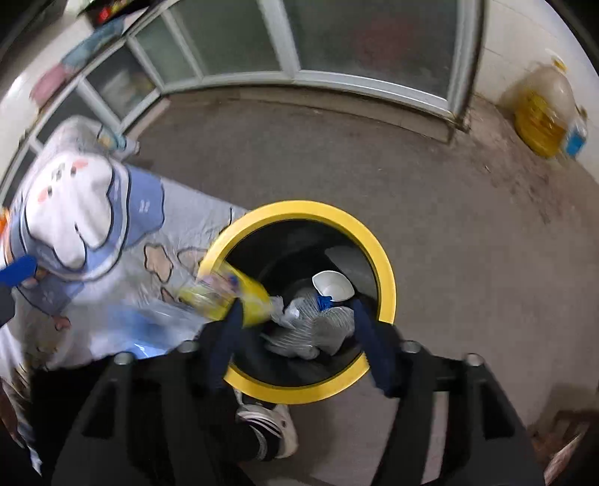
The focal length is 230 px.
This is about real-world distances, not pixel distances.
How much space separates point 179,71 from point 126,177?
130.3 cm

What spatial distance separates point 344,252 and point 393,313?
142mm

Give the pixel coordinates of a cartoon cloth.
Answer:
(75, 209)

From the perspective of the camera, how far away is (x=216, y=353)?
0.253 feet

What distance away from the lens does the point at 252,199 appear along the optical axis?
70.7cm

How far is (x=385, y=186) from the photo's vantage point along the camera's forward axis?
0.625m

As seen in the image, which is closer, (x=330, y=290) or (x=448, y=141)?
(x=330, y=290)

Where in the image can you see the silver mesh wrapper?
(318,329)

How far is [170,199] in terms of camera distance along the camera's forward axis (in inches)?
9.93

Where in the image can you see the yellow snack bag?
[225, 292]

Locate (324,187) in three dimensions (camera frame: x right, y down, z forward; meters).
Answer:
(0.073, -0.168, 0.667)

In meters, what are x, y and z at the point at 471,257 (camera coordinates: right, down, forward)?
(0.455, 0.038, 0.487)

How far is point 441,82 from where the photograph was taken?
0.455 meters

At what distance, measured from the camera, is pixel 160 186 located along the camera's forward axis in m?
0.235

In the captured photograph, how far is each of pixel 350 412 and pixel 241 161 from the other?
0.856 meters

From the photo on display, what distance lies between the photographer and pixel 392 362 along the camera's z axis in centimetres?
7.3

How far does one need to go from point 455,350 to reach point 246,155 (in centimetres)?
90.4

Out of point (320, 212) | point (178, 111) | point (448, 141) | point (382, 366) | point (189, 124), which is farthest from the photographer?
point (178, 111)

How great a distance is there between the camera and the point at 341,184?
0.658 m

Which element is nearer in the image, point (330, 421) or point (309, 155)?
point (330, 421)

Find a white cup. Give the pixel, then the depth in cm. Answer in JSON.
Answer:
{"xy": [333, 286], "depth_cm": 44.0}
